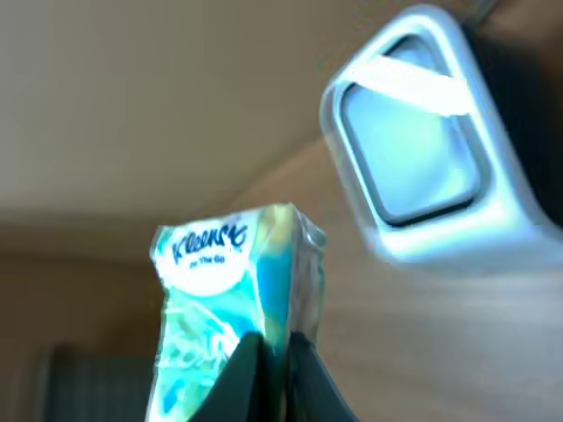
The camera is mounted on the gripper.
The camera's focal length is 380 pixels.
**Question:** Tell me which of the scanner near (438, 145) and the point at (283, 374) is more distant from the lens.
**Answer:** The scanner near (438, 145)

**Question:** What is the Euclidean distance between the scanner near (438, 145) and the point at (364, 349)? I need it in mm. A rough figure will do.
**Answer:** 210 millimetres

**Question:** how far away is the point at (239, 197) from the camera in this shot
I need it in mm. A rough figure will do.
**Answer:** 642 millimetres

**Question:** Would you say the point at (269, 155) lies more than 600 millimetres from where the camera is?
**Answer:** No

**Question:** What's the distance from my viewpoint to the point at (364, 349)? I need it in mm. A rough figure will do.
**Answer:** 321 millimetres

